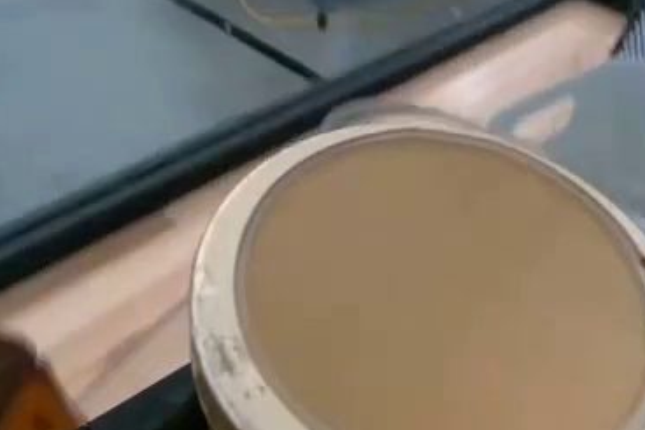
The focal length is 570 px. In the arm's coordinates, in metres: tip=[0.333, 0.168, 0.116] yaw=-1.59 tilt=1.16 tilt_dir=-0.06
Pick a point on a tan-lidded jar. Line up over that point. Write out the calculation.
Tan-lidded jar: at (446, 341)
Spot straight below the gripper: (388, 385)
Offset right in the picture ≈ -0.002 m
Offset up in the picture ≈ -0.028 m, ignoring height (the point only appears above the landing spot because of the viewpoint)
Picture right, in the arm's axes = (cos(yaw), sin(yaw)) = (cos(-1.59), sin(-1.59)) = (-0.019, -1.000)
Picture up, in the arm's axes = (-sin(yaw), cos(yaw)) = (1.000, -0.019)
Move = offset right · picture right + offset up · picture up = -0.002 · (-0.019, -1.000) + (-0.028) · (1.000, -0.019) = (-0.028, 0.003) m
Goal = tip + move = (0.333, 0.168) + (-0.028, 0.003) = (0.305, 0.171) m
Length of the move = √((-0.028)² + 0.003²) = 0.028 m
Lined up before the move (within 0.02 m)? 0.028 ≥ 0.02, so no
